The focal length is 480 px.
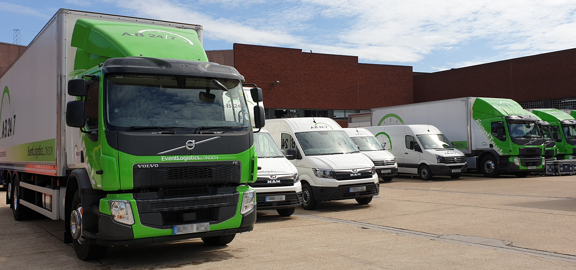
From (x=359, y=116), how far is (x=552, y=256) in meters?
25.5

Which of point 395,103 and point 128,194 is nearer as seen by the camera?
point 128,194

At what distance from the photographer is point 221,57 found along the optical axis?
38406mm

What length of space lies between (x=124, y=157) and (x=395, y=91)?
143ft

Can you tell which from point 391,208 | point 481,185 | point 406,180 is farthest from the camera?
point 406,180

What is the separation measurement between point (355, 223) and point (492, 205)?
4.10m

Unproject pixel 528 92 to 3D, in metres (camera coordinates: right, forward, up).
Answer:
(19.56, 39.50, 3.48)

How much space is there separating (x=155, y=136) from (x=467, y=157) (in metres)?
19.0

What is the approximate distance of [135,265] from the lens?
21.5ft

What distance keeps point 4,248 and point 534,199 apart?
12.1 meters

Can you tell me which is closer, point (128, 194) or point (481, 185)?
point (128, 194)

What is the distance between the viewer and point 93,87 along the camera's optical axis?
6.41m

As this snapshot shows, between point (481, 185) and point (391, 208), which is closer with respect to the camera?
point (391, 208)

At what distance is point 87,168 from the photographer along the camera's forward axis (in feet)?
21.4

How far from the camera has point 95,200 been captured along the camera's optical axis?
636 cm

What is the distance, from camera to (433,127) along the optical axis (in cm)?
2184

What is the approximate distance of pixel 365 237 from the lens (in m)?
8.27

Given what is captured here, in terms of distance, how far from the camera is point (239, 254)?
7160 millimetres

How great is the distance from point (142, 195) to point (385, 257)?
335 cm

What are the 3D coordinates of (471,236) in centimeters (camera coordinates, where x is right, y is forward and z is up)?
(303, 802, -168)

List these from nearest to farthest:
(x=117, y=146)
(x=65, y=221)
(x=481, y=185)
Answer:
1. (x=117, y=146)
2. (x=65, y=221)
3. (x=481, y=185)

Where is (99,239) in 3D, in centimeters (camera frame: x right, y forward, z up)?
(-242, 620, -133)

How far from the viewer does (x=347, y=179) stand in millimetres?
11664
